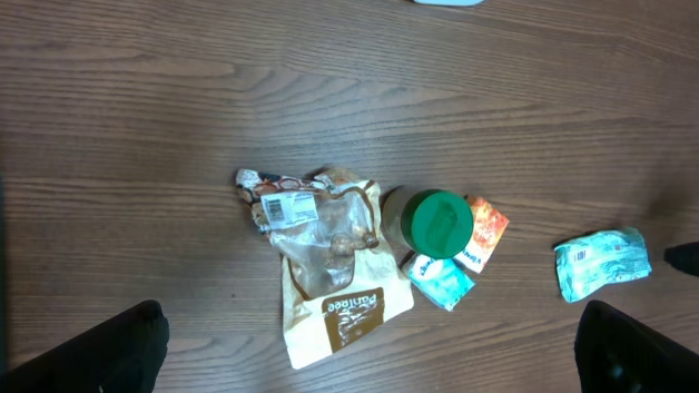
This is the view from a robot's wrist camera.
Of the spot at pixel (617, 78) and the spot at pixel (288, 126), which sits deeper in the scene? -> the spot at pixel (617, 78)
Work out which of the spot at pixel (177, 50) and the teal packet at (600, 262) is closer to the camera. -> the spot at pixel (177, 50)
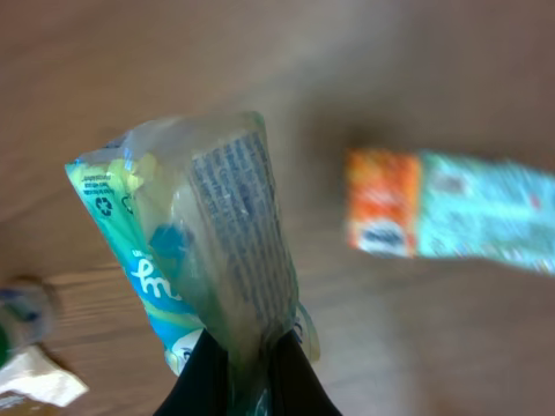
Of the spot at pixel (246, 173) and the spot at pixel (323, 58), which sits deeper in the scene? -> the spot at pixel (323, 58)
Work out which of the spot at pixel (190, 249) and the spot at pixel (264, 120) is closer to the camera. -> the spot at pixel (190, 249)
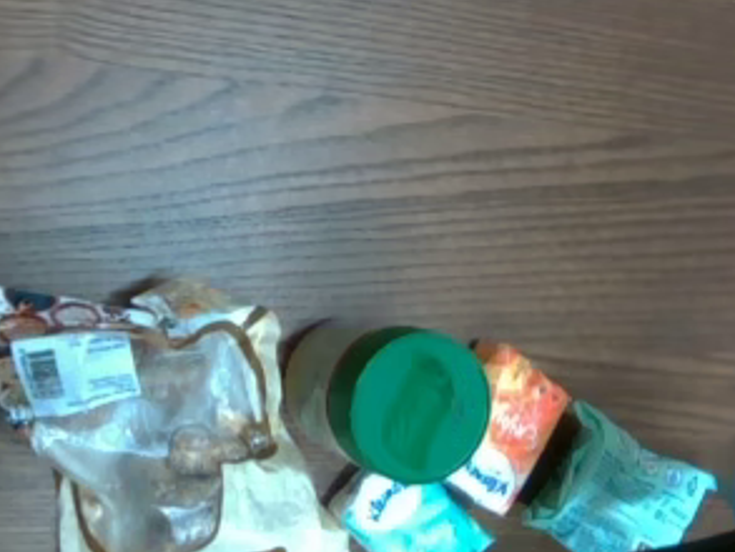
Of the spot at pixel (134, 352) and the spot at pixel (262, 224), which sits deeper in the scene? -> the spot at pixel (262, 224)
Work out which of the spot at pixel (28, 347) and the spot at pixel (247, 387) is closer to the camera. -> the spot at pixel (28, 347)
